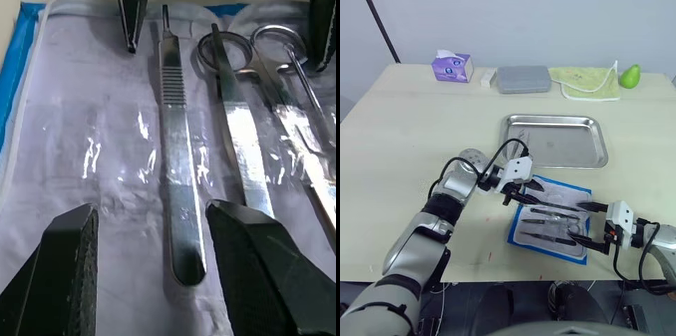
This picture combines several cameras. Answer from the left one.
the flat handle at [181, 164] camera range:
12.9 cm
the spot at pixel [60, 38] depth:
16.0 cm
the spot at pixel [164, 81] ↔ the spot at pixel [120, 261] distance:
7.2 cm
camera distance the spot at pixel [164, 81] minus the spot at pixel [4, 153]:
2.3 cm
